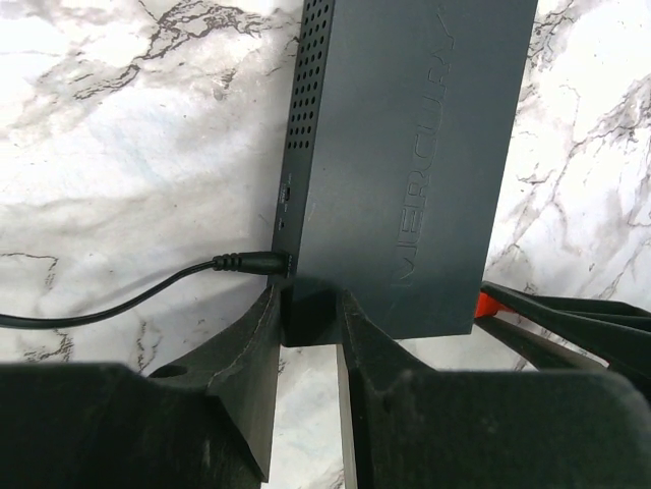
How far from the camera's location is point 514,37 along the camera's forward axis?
0.166 meters

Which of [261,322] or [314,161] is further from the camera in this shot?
[314,161]

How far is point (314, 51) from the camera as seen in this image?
0.138 m

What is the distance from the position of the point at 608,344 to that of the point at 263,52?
0.601ft

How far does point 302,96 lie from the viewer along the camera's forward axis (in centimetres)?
14.3

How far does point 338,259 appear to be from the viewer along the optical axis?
0.485 feet

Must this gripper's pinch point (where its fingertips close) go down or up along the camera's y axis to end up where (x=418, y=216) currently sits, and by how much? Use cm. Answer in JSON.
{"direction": "up", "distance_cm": 3.2}

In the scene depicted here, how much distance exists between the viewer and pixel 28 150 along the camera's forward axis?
0.118 metres

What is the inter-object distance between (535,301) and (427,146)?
0.365 feet

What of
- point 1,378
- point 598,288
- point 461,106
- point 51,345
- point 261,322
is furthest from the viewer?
point 598,288

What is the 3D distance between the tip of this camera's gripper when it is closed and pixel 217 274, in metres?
0.038

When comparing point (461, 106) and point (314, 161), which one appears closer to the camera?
point (314, 161)

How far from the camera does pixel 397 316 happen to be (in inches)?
6.56

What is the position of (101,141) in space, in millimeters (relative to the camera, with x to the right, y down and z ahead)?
(-73, -35, 126)

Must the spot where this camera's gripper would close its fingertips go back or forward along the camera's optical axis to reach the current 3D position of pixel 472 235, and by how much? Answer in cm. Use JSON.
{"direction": "forward", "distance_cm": 2.8}

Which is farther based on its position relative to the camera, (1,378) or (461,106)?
(461,106)

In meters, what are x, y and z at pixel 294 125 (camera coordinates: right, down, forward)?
(-0.013, -0.046, 0.148)

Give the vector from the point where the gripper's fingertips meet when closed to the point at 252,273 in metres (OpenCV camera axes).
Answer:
(-0.022, -0.010, 0.000)

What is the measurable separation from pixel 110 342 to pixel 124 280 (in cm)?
2.3

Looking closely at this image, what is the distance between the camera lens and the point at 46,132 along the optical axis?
4.68 inches

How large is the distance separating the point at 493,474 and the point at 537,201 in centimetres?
24.5

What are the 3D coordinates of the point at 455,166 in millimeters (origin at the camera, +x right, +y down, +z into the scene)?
(53, -34, 165)

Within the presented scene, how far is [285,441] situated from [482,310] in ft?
0.392

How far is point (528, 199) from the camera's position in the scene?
0.772ft

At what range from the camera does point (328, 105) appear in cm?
13.4

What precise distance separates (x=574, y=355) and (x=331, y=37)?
7.44 inches

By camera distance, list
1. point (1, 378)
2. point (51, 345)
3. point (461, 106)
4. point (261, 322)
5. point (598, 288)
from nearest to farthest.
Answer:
point (1, 378)
point (261, 322)
point (51, 345)
point (461, 106)
point (598, 288)
